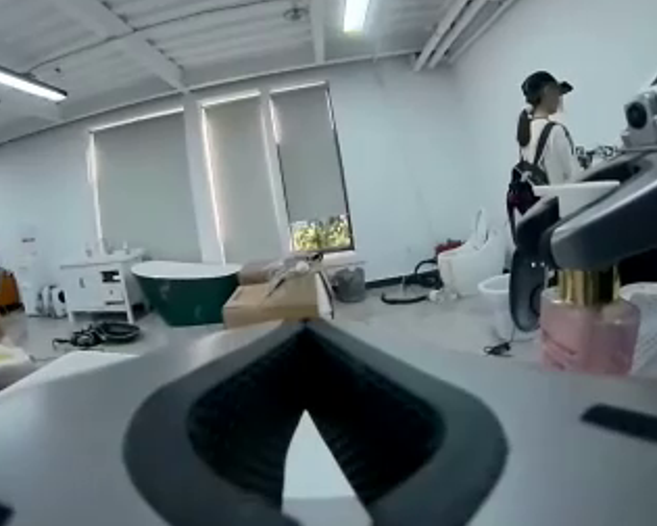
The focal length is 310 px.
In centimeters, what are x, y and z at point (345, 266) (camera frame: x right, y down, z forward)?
(19.8, 4.1, 379.8)

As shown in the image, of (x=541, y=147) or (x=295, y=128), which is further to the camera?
(x=295, y=128)

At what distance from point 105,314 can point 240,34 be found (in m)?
3.83

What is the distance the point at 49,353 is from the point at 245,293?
7.257ft

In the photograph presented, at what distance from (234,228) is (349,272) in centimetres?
155.9

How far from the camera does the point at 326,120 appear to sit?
361.7 centimetres

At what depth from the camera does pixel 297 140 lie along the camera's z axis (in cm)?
368.3

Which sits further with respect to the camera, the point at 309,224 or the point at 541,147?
the point at 309,224

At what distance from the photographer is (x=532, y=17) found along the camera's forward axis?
178.2 centimetres

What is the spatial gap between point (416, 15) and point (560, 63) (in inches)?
63.84

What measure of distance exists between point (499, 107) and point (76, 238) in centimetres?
565.0

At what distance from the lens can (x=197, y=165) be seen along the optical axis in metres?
3.61

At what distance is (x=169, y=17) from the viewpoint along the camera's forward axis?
6.296 ft

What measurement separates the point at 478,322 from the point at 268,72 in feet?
10.97

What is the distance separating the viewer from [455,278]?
9.994 ft

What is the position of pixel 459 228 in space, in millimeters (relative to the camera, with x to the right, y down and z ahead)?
(1615, -369, 3768)

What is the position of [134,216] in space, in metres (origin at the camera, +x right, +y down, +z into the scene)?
(-2.628, -0.521, 3.802)

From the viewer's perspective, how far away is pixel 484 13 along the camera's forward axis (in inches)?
86.06

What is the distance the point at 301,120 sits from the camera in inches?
142.43

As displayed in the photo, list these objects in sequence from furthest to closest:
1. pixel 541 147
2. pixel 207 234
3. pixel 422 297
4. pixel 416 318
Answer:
pixel 207 234
pixel 422 297
pixel 416 318
pixel 541 147

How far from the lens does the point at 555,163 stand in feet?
4.77

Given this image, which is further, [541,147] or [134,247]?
[134,247]

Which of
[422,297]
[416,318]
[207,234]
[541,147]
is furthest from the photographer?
[207,234]
